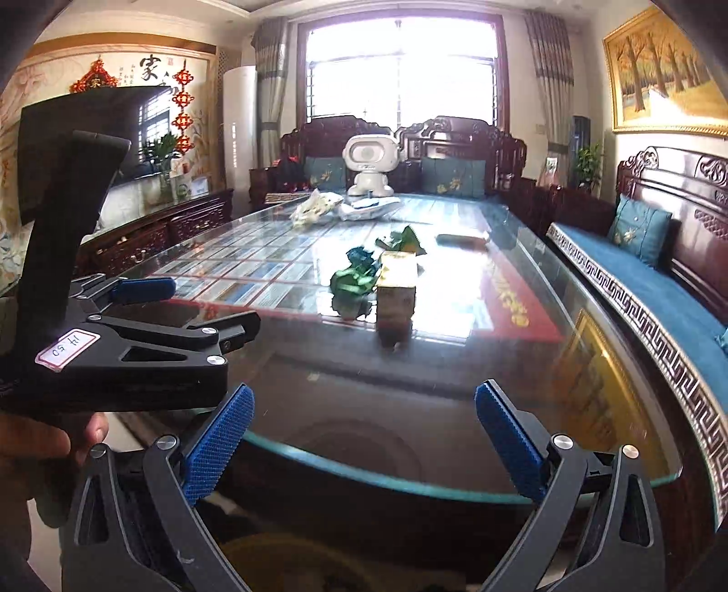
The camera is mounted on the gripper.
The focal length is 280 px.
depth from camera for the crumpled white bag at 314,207 roughly 72.8 centimetres
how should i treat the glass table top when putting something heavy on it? set things down gently so it doesn't crack
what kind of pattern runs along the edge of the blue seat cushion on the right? a geometric greek key style pattern
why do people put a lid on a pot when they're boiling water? it keeps the heat in so the water boils faster.
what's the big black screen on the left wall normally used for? watching tv
